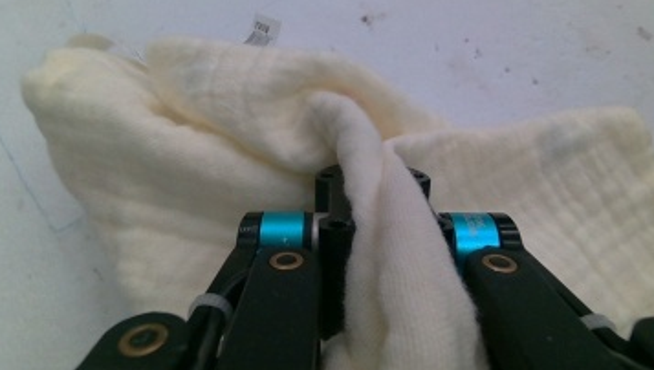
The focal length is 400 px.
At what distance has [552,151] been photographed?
0.350 feet

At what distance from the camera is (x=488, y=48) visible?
0.643 ft

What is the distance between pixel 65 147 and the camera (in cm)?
10.3

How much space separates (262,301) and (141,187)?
0.06m

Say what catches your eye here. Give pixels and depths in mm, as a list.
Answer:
- cloth (381, 235): 76 mm
- small white tag (262, 32): 196 mm

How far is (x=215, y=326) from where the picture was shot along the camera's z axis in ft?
0.21

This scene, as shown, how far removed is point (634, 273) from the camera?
0.10 m

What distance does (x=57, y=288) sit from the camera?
138 millimetres

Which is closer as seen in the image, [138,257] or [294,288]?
[294,288]

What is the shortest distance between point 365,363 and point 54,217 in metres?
0.14

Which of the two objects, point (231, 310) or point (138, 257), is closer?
point (231, 310)

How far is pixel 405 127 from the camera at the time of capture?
0.12 metres

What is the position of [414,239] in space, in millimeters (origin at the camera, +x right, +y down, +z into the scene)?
(16, 10, 72)

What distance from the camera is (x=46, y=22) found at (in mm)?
195

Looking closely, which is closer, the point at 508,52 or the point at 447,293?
the point at 447,293

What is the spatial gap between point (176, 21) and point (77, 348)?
153 millimetres

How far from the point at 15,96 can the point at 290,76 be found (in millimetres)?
146

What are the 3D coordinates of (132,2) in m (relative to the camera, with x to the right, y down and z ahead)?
(-0.101, -0.094, 0.203)
